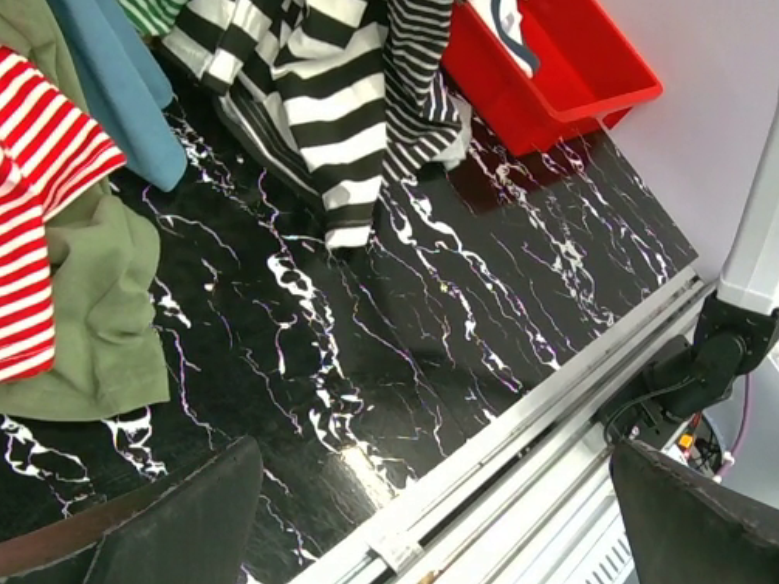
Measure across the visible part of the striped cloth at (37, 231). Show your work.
Actual size ≈ 16.1 cm
Edge pixels: (37, 72), (37, 372)
Apparent size = 372 - 72 = 300 px
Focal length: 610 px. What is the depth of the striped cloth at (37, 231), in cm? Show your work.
Depth = focal length · actual size / apparent size = 610 · 16.1 / 300 = 32.7 cm
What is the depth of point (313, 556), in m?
0.38
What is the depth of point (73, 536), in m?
0.08
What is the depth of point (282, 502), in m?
0.38
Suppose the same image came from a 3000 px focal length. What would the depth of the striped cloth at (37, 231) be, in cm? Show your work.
Depth = focal length · actual size / apparent size = 3000 · 16.1 / 300 = 161.0 cm
